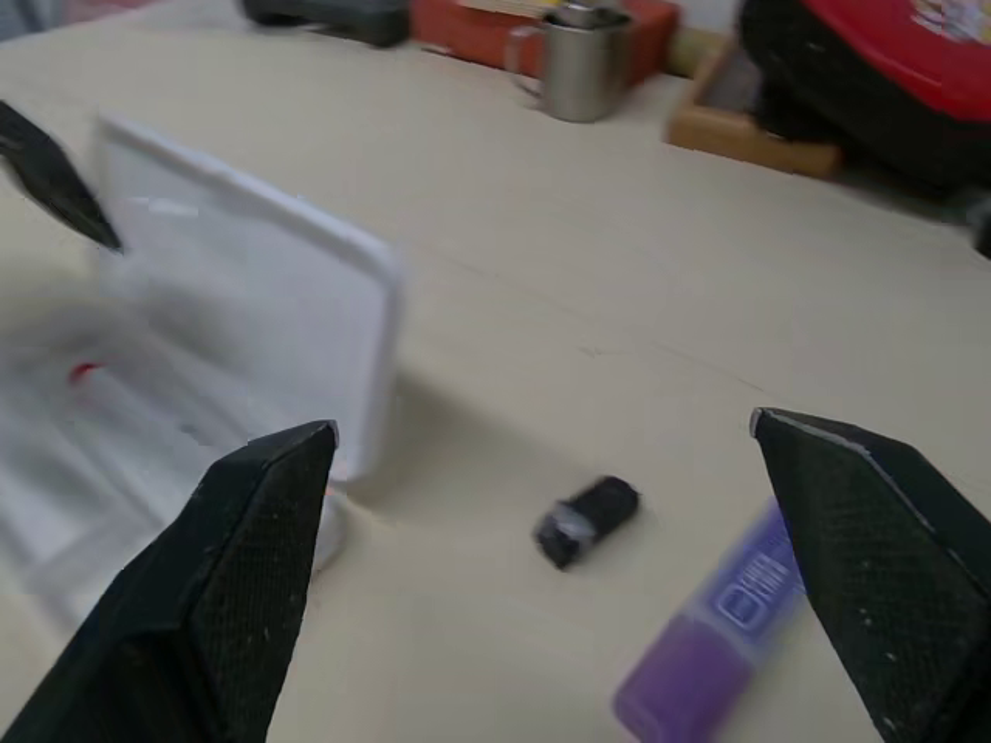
Okay, and how long is the small dark block at (587, 522)?
=> roughly 1.7 inches
I need the width of the small dark block at (587, 522).
=> roughly 0.8 inches
Please compare the small dark block at (587, 522) and the purple marker at (716, 635) and say which is nearer to the camera.
=> the purple marker
